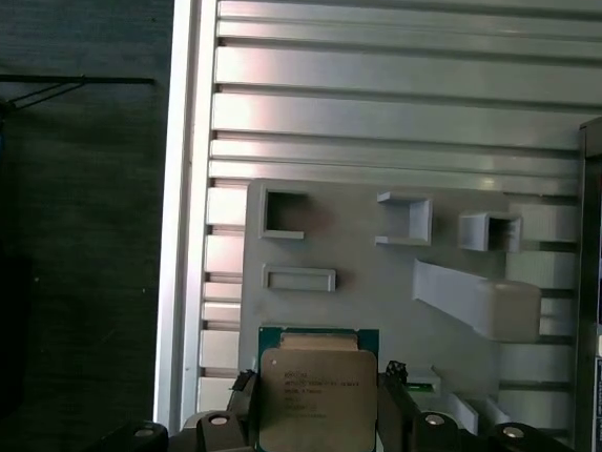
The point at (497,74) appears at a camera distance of 354mm.
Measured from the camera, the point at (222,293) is 349mm away.
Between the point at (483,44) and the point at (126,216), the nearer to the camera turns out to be the point at (483,44).
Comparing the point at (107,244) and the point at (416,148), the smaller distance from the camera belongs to the point at (416,148).
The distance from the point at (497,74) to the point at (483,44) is 28mm.
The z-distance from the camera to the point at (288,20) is 350mm.
